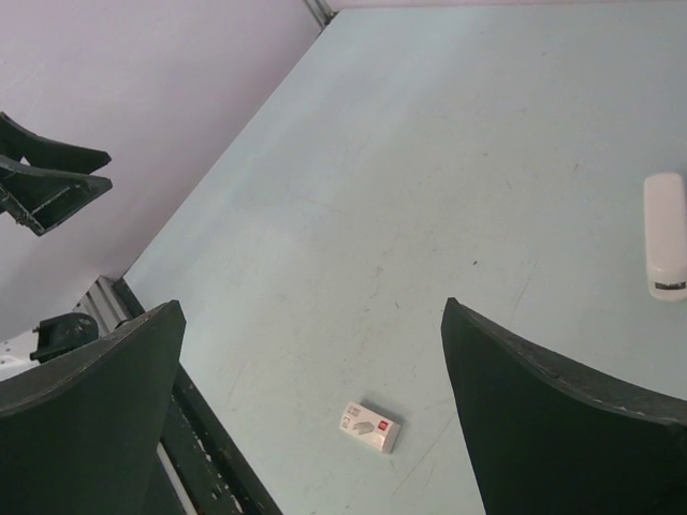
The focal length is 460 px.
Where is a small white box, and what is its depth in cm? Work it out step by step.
Pixel: (367, 426)
Edges: (343, 415), (394, 440)
Apparent size = sqrt((394 - 343)^2 + (440 - 415)^2) = 57 px
Real size: about 5.7 cm
Depth = focal length * real size / apparent size = 460 * 5.7 / 57 = 46.0 cm
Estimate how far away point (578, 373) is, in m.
0.088
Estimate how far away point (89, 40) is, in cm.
78.2
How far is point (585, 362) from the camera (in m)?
0.384
